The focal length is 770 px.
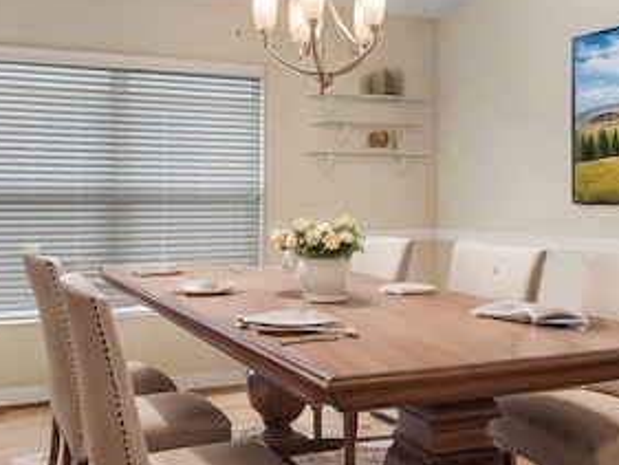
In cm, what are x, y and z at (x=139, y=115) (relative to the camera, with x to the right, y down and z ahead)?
(-103, -71, 468)

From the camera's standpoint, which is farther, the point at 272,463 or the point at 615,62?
the point at 615,62

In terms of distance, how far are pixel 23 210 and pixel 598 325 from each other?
11.2 feet

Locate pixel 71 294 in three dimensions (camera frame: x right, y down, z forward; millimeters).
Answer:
(-514, 132, 1673)

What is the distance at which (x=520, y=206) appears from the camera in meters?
4.75

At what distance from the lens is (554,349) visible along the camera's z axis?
5.72ft

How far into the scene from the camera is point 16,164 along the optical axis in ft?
14.5

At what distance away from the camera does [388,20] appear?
535cm

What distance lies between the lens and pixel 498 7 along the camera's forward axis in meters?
4.89

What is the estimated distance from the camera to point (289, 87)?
504cm

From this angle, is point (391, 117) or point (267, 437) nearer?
point (267, 437)

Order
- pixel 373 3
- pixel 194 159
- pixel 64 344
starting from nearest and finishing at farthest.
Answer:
pixel 64 344 → pixel 373 3 → pixel 194 159

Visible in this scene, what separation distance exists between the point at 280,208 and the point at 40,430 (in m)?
2.00

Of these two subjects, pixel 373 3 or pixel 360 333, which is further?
pixel 373 3

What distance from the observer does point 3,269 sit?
174 inches

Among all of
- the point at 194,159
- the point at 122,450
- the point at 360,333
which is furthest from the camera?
the point at 194,159

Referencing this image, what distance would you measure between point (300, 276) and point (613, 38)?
2461 mm

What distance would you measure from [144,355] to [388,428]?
1.60 m

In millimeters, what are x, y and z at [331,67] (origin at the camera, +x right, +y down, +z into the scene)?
(153, -1141, 5267)

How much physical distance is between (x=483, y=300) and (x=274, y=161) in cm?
261

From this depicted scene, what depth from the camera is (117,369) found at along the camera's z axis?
1.58 metres

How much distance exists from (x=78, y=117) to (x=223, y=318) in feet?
9.12

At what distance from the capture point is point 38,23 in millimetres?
4412
